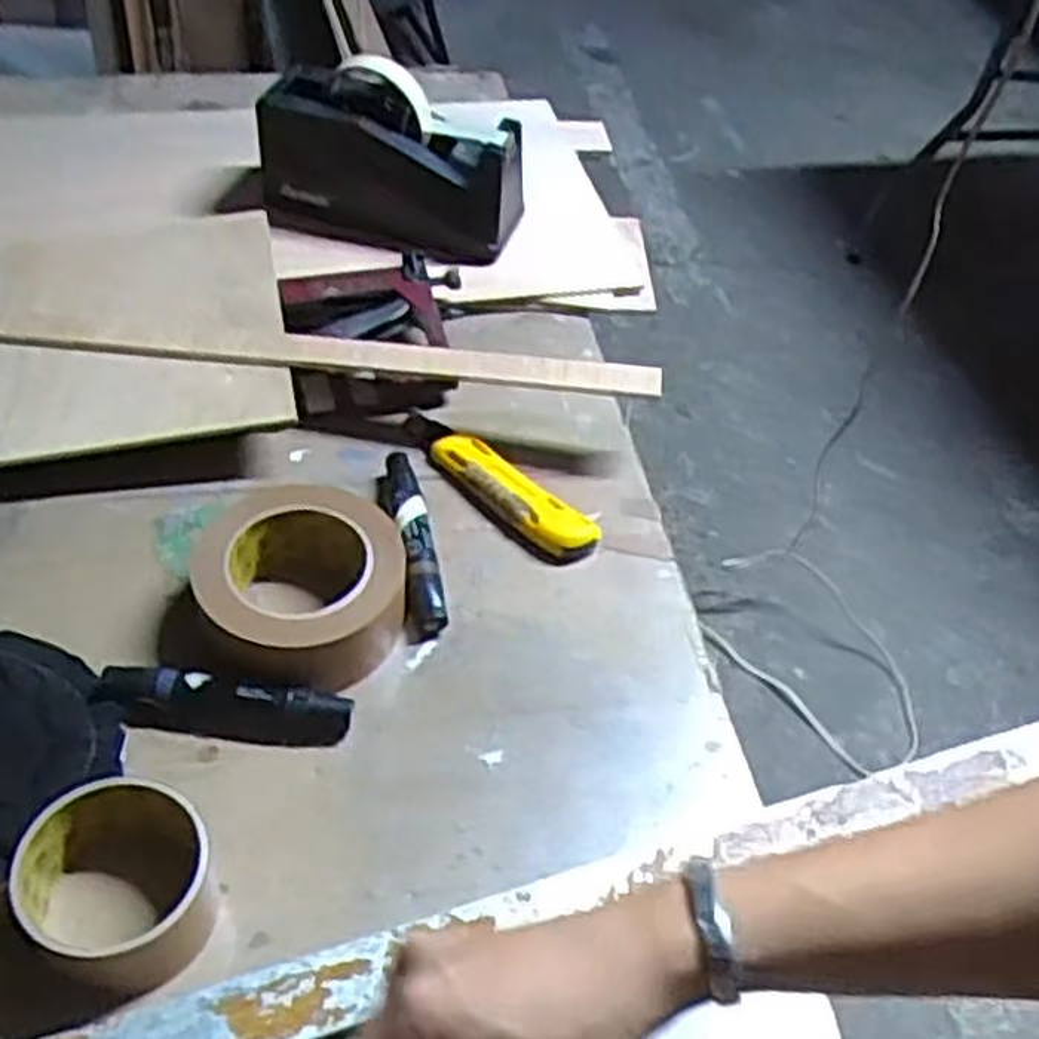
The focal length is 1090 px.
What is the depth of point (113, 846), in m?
0.464
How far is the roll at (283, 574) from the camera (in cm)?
61.4
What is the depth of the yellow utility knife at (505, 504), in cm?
70.0
